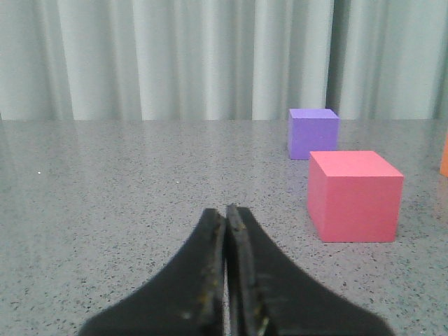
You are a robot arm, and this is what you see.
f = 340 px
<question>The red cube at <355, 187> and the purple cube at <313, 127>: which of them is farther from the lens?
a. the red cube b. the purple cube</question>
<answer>b</answer>
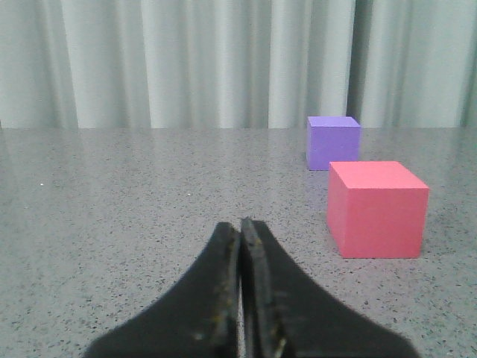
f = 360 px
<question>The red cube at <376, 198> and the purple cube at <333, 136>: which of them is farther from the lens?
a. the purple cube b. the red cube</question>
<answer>a</answer>
